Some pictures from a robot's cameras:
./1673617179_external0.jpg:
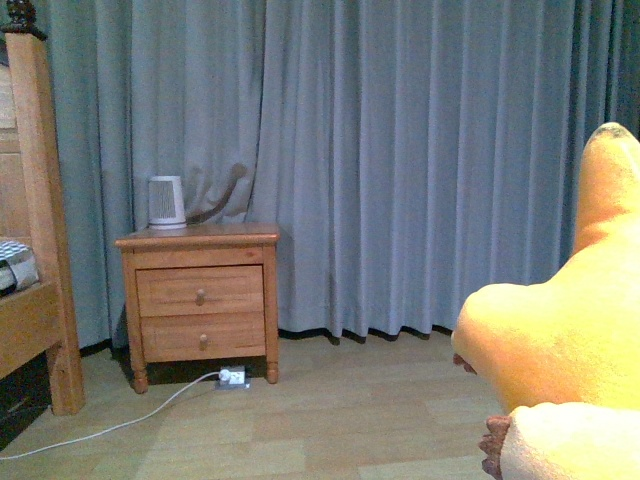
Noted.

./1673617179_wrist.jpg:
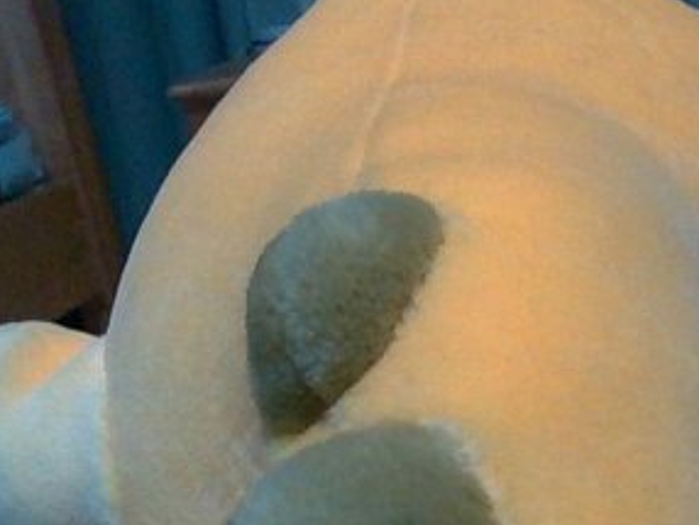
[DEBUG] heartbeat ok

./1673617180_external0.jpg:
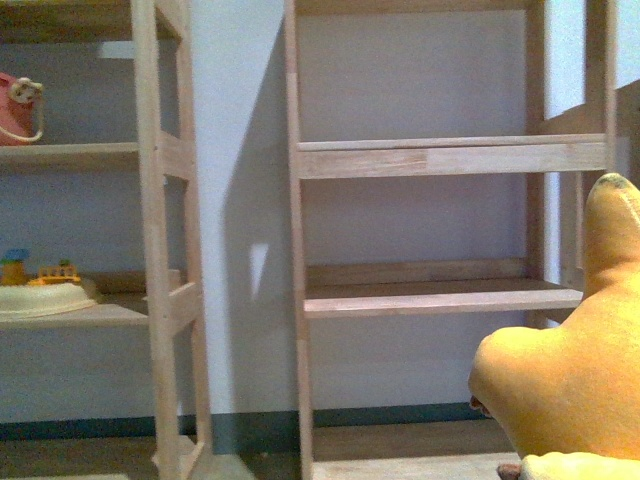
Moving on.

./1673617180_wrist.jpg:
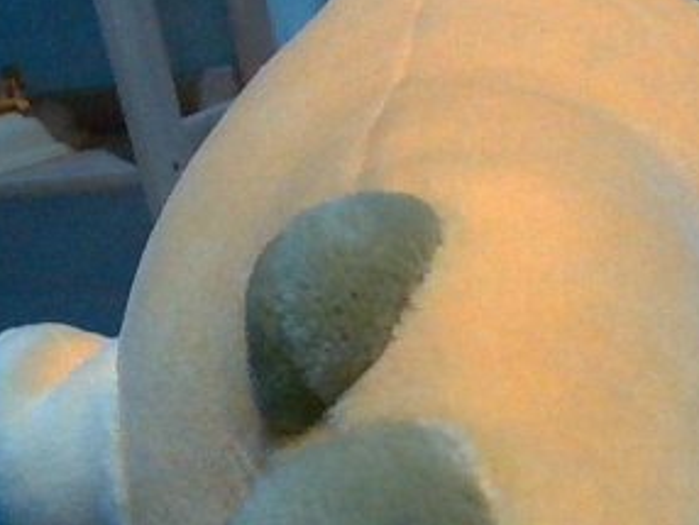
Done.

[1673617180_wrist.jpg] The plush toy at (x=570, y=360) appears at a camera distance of 7 centimetres.
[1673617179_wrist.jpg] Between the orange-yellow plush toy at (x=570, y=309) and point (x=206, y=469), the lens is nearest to the orange-yellow plush toy at (x=570, y=309).
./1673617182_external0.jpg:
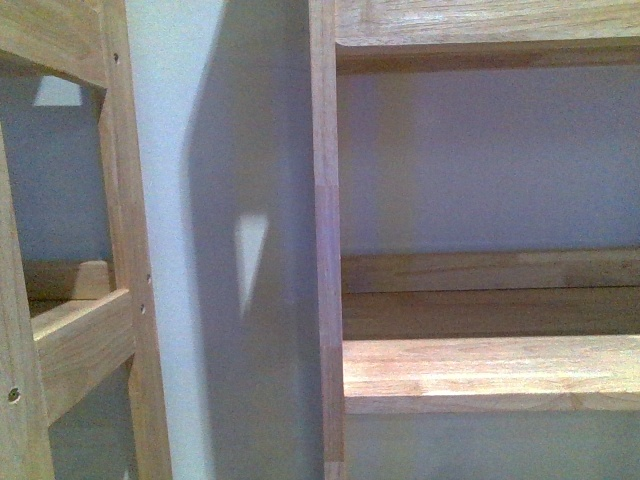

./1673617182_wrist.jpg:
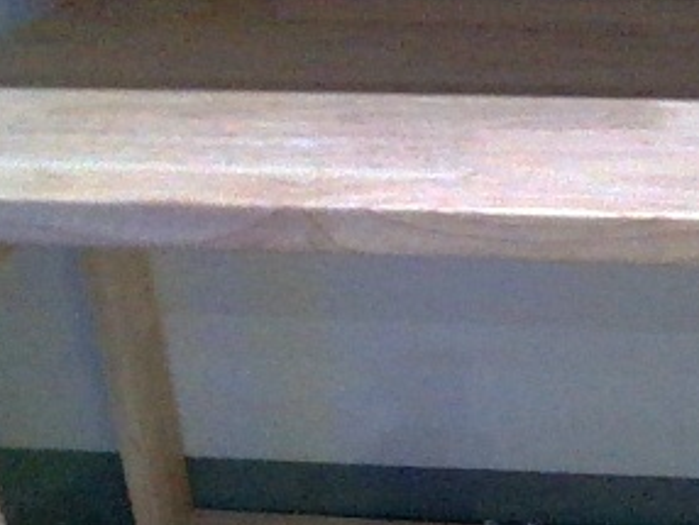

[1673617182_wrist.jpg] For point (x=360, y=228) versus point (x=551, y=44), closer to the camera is point (x=360, y=228).
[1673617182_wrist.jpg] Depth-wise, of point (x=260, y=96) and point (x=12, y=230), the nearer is point (x=12, y=230).
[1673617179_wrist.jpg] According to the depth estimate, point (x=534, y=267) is 7 centimetres from the camera.
